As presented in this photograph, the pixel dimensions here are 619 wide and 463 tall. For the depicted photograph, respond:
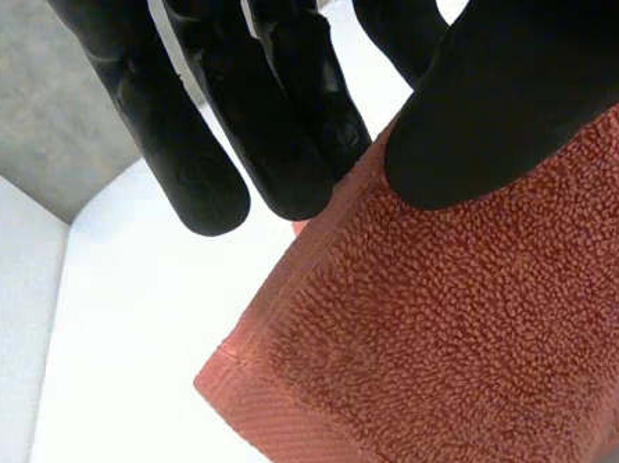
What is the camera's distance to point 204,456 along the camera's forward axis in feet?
1.045

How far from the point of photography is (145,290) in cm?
49.3

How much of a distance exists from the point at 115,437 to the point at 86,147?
447mm

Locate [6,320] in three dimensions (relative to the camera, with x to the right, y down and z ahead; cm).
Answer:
(-27.5, 8.2, 52.1)

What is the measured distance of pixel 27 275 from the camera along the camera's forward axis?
0.598 m

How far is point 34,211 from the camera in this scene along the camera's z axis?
0.700 meters

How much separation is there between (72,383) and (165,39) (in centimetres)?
42.0

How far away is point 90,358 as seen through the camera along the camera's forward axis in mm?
474

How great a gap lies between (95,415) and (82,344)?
3.95 inches

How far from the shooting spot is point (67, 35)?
2.137 ft

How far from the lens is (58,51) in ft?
2.160

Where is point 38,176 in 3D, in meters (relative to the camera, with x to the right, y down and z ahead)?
(-0.344, -0.070, 0.723)

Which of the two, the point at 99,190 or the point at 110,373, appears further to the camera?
the point at 99,190

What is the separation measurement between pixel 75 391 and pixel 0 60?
412 mm

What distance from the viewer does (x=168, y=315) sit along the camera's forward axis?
0.440 m

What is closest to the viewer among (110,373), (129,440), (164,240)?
(129,440)

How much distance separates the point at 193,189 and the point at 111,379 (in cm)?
35.8

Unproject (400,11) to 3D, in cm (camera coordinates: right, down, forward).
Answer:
(2.5, -6.0, 14.7)

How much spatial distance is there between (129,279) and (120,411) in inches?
6.18

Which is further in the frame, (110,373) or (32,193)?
(32,193)

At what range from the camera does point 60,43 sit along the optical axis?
0.653m

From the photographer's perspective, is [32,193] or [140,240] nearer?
[140,240]

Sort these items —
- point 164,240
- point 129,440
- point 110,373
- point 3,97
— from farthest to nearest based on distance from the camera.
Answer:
point 3,97, point 164,240, point 110,373, point 129,440
